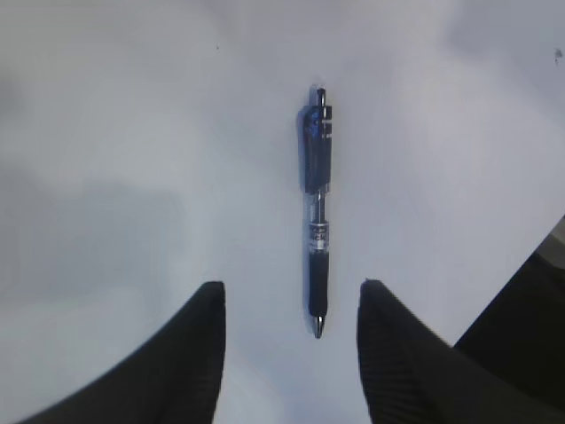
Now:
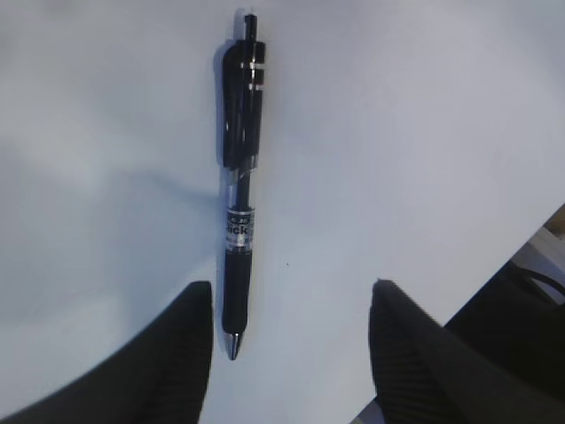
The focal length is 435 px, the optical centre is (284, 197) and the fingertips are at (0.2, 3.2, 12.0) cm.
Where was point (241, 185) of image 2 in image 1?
[319, 205]
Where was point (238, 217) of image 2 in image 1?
[318, 228]
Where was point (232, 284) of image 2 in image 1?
[315, 277]
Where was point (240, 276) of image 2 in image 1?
[321, 271]
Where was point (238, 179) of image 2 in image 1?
[316, 201]
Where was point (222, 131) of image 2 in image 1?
[303, 168]
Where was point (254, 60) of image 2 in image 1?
[324, 118]
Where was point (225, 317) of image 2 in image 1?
[311, 303]
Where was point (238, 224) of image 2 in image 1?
[318, 233]
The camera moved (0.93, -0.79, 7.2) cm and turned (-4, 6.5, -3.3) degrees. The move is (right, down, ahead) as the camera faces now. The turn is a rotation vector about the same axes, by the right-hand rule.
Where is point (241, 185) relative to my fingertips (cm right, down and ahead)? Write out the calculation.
Match in image 1: (319, 205)
Lens distortion: small
Without the rotation = (319, 205) rotated by (4, -6.5, 3.3) degrees = (270, 175)
Shift in x = 270 − 241 = 29 px
Pixels from centre = 270 − 284 = -14 px
Depth = (focal length × move right − pixels from centre × move ahead) / shift = (435 × 0.93 − (-14) × 7.2) / 29 = (404.55 − (-100.8)) / 29 = 505.35 / 29 = 17.4 cm
Right of the camera = (x − centre x) × depth / focal length = (241 − 284) × 17.4 / 435 = -1.7 cm
Down from the camera = (y − centre y) × depth / focal length = (185 − 197) × 17.4 / 435 = -0.5 cm
From the fingertips = (right, down, depth) − fingertips = (-1.7, -0.5, 17.4) − (0.2, 3.2, 12.0) = (-1.9, -3.7, 5.4) cm
If I closed now, would that point be between the fingertips? no
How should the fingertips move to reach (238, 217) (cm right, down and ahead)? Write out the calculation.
Match in image 1: (318, 228)
Lens distortion: small
Without the rotation = (318, 228) rotated by (4, -6.5, 3.3) degrees = (268, 198)
Shift in x = 268 − 238 = 30 px
Pixels from centre = 268 − 284 = -16 px
Depth = (focal length × move right − pixels from centre × move ahead) / shift = (435 × 0.93 − (-16) × 7.2) / 30 = (404.55 − (-115.2)) / 30 = 519.75 / 30 = 17.3 cm
Right of the camera = (x − centre x) × depth / focal length = (238 − 284) × 17.3 / 435 = -1.8 cm
Down from the camera = (y − centre y) × depth / focal length = (217 − 197) × 17.3 / 435 = 0.8 cm
From the fingertips = (right, down, depth) − fingertips = (-1.8, 0.8, 17.3) − (0.2, 3.2, 12.0) = (-2.0, -2.4, 5.3) cm
If I closed now, would that point be between the fingertips? no
